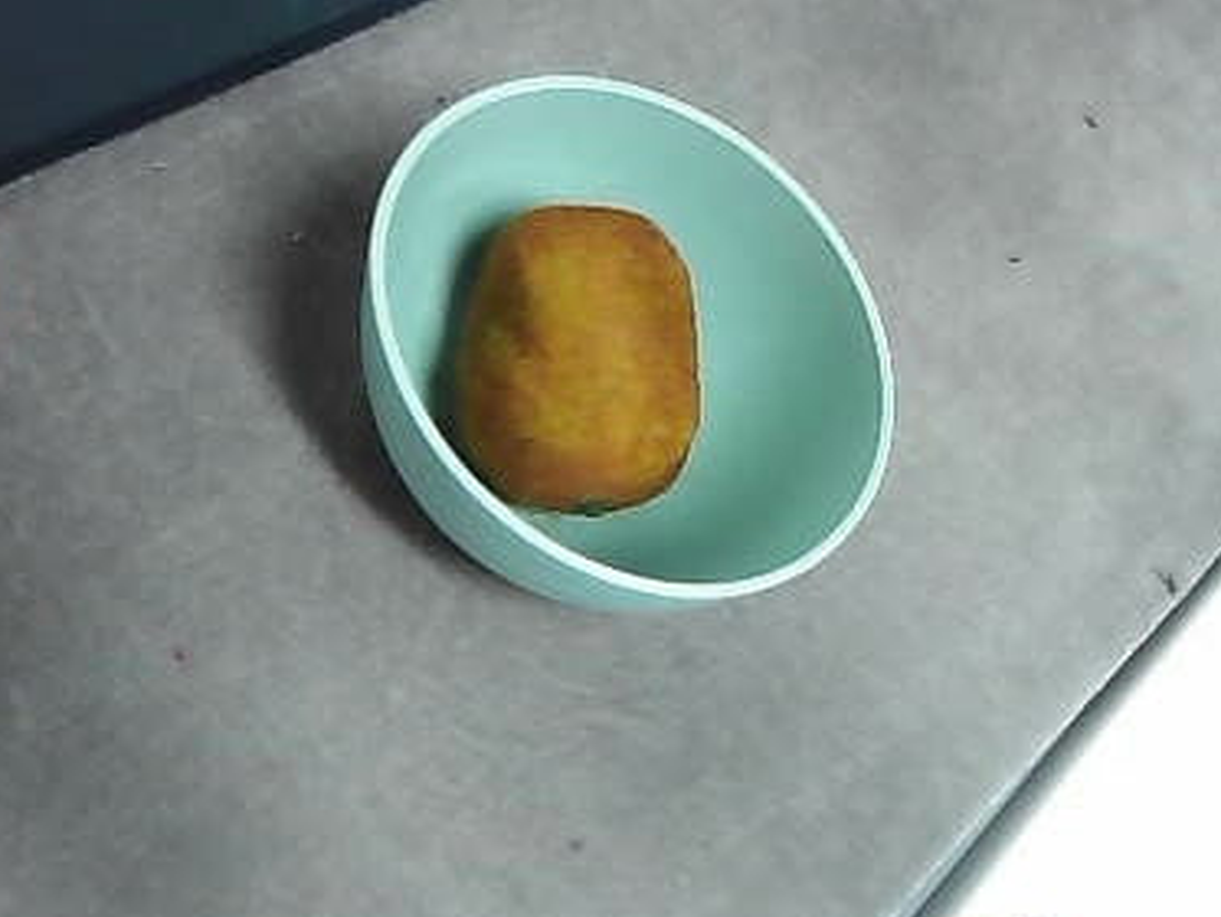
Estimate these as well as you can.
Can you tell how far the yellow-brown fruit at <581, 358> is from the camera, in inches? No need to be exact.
12 in

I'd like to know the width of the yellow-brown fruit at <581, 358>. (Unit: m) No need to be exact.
0.05 m

